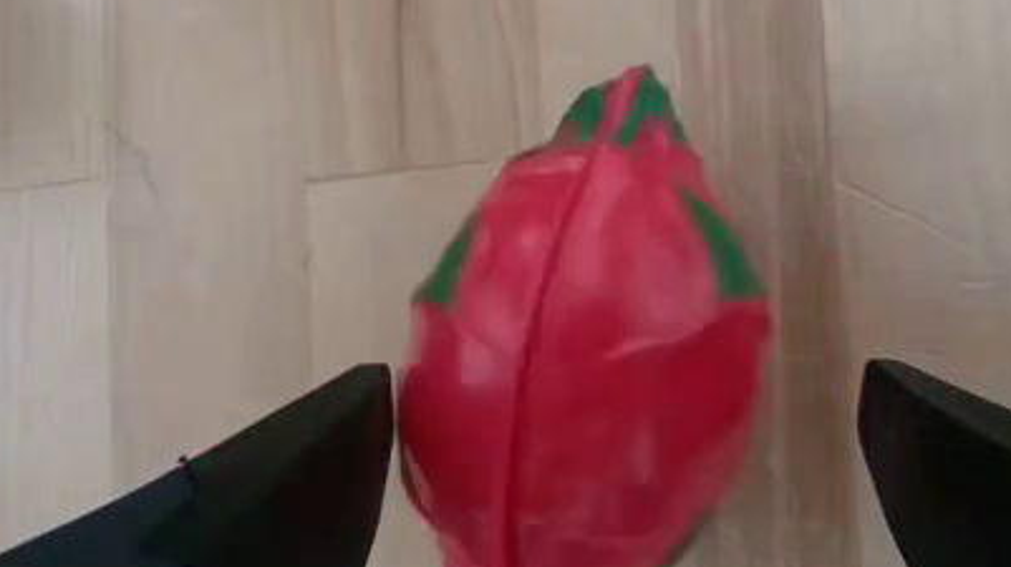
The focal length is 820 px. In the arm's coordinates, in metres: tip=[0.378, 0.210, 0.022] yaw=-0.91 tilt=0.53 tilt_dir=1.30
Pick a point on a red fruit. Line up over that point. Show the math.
Red fruit: at (581, 391)
Going straight down, the gripper lands at: (624, 393)
Gap right in the image ≈ 0.002 m
Gap up in the image ≈ 0.002 m
Image right, in the arm's axes = (cos(yaw), sin(yaw)) = (cos(-0.91), sin(-0.91)) = (0.614, -0.790)
Image up, in the arm's axes = (-sin(yaw), cos(yaw)) = (0.790, 0.614)
Move = gap right · image right + gap up · image up = 0.002 · (0.614, -0.790) + 0.002 · (0.790, 0.614) = (0.003, 0.000) m
Goal = tip + move = (0.378, 0.210) + (0.003, 0.000) = (0.381, 0.210) m
Distance to move = √(0.003² + 0.000²) = 0.003 m
Already lined up (within 0.02 m)? 0.003 < 0.02, so yes
